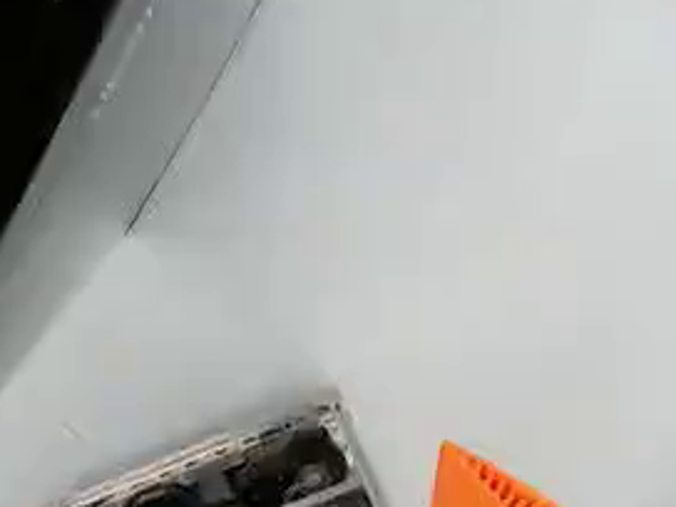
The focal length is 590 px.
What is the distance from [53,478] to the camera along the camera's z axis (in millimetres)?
909

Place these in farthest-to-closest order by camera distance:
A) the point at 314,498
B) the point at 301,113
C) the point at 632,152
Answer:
the point at 632,152 → the point at 301,113 → the point at 314,498

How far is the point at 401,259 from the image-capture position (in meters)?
0.974

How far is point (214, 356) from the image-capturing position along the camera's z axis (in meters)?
0.932

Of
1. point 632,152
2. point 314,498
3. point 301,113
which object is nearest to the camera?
point 314,498

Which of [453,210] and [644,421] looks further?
[644,421]

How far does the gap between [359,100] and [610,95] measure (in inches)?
14.49

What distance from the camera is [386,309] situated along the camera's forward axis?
988 mm

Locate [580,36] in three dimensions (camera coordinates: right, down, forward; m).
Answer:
(0.328, -0.301, 0.978)

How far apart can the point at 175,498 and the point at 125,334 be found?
0.274 m

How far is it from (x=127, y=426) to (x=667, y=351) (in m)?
0.900

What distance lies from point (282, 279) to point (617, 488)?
2.365 feet

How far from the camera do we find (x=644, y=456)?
3.754 feet

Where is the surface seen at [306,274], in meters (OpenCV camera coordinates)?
(-0.051, 0.034, 0.940)

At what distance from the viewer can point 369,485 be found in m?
0.687

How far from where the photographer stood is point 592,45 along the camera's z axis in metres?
0.985

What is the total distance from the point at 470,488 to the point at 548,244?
0.912 m

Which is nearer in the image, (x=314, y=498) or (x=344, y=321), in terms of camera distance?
(x=314, y=498)

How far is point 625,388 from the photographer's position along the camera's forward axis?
110.9 centimetres

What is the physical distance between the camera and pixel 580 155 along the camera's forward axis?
1012mm

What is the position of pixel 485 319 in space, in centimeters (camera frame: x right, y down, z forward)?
(22.9, 11.0, 103.0)

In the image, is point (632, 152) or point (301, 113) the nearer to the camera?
point (301, 113)

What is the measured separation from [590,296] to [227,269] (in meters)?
0.584
